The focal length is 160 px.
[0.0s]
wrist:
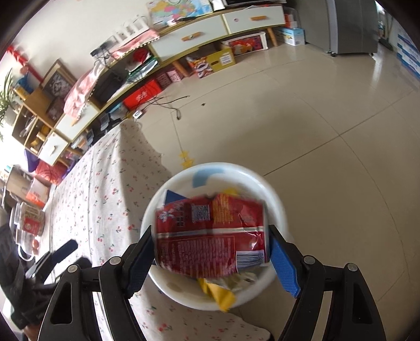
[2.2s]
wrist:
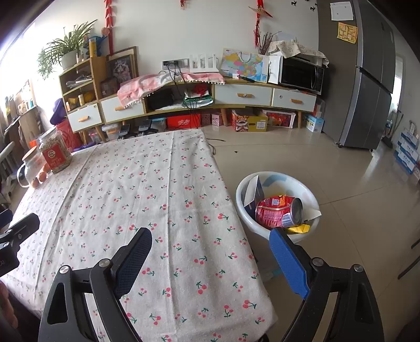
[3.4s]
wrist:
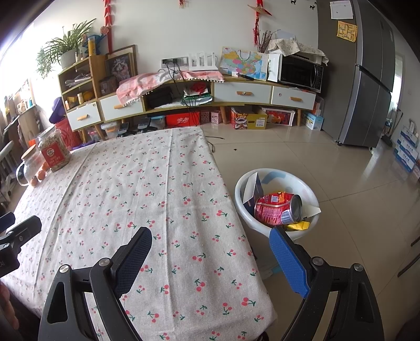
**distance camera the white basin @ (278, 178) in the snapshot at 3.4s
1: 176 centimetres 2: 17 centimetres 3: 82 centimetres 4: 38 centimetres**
4

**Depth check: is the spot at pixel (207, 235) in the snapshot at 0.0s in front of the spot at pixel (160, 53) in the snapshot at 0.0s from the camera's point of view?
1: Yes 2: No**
1

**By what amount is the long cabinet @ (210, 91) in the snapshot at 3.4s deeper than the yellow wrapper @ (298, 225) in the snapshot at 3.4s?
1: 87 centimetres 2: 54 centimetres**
1

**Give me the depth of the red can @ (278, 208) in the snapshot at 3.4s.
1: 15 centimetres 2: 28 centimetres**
2

